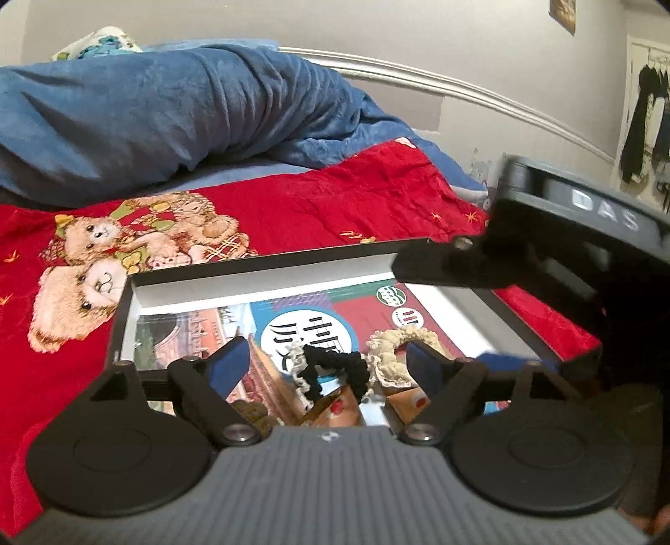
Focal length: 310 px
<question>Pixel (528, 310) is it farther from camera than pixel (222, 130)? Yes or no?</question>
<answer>no</answer>
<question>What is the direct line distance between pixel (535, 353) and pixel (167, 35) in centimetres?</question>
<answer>126.9 cm</answer>
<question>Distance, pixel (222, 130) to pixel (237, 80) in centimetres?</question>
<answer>10.8 cm</answer>
